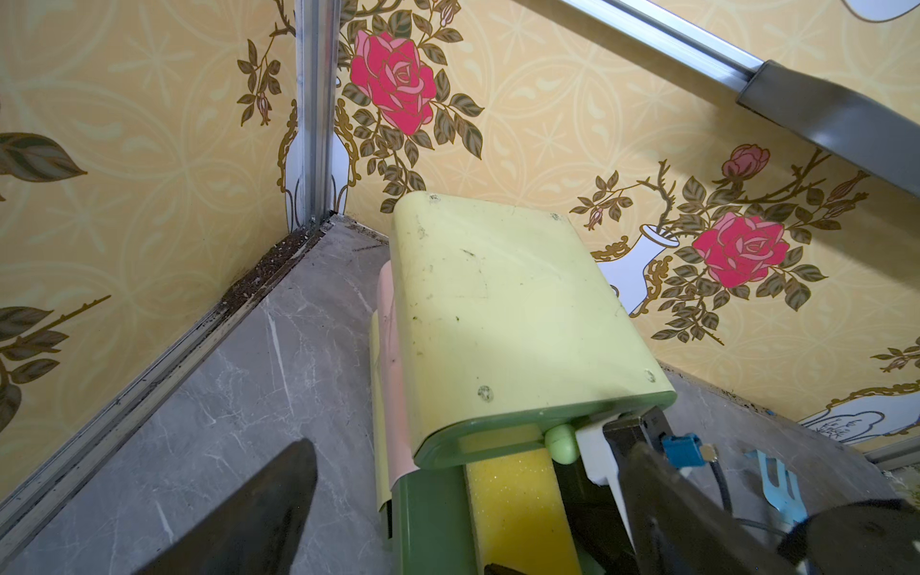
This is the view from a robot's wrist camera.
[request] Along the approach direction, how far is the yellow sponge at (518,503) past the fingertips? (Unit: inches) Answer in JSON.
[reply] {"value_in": 3}
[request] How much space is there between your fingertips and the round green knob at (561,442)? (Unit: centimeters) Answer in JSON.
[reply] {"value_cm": 15}
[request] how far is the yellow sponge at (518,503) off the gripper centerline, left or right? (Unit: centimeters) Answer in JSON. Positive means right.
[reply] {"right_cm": 4}
